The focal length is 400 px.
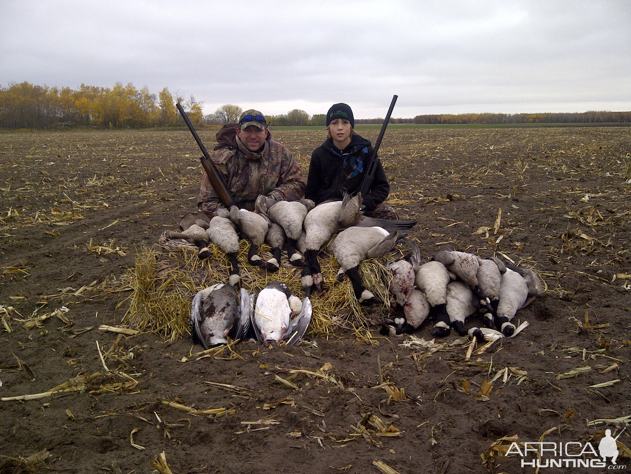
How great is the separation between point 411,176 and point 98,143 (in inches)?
723

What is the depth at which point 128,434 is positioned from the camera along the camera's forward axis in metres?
2.55

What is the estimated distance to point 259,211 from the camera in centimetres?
486

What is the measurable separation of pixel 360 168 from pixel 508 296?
2.37m

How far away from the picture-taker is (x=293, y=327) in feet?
12.5

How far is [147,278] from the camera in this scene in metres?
4.09

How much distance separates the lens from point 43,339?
3744 mm

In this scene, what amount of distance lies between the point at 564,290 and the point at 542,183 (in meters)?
5.51

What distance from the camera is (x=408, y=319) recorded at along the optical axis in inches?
158

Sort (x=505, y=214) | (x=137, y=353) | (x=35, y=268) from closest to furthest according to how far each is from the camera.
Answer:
(x=137, y=353) → (x=35, y=268) → (x=505, y=214)

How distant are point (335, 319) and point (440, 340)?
1026 mm

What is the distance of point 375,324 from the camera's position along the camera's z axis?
4027 mm

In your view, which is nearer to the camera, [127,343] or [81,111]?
[127,343]

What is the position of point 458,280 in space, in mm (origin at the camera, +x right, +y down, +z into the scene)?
(1538, 469, 4309)

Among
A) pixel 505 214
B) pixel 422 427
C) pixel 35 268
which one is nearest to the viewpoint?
pixel 422 427

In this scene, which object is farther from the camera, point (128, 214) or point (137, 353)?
point (128, 214)

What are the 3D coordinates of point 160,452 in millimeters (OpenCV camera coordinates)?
(-937, 1300, 2412)

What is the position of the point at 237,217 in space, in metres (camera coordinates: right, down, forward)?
(-0.89, -0.22, 4.56)

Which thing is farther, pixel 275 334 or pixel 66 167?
pixel 66 167

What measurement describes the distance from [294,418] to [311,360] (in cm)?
75

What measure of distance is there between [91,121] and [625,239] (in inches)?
2939

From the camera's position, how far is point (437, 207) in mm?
7754

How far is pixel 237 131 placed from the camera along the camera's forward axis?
552cm
